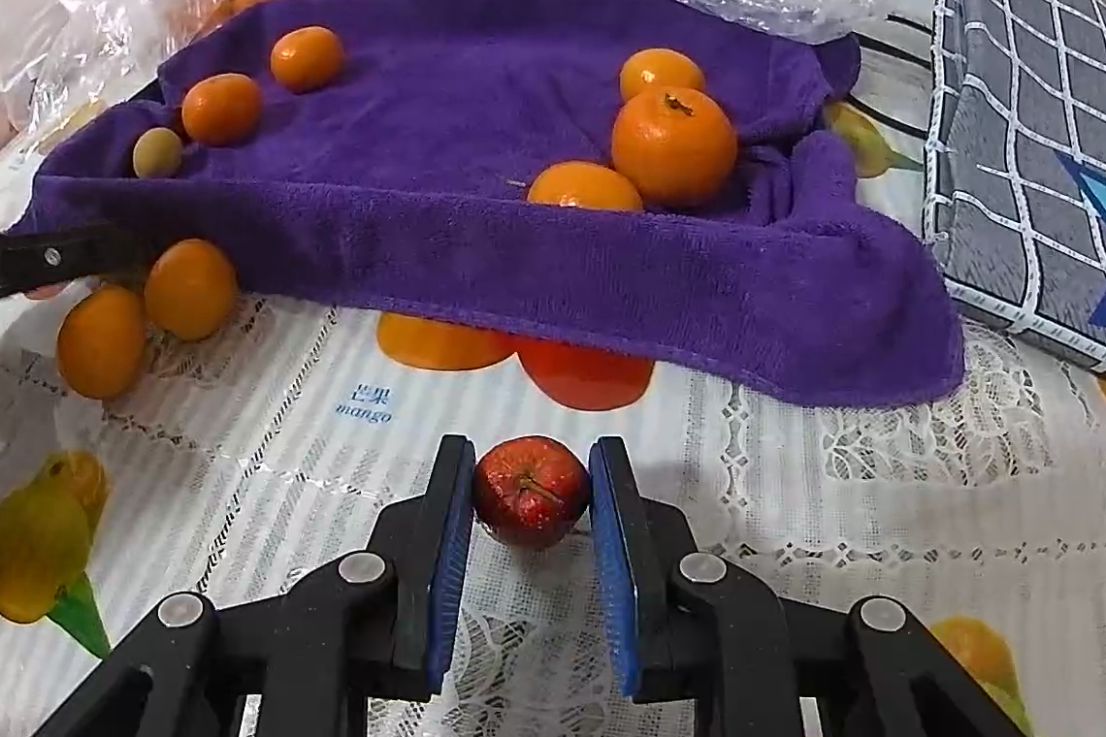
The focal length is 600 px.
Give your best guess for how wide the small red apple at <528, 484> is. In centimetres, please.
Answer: 2.2
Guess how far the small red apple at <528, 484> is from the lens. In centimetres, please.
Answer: 10.8
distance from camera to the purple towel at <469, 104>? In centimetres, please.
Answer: 26.0
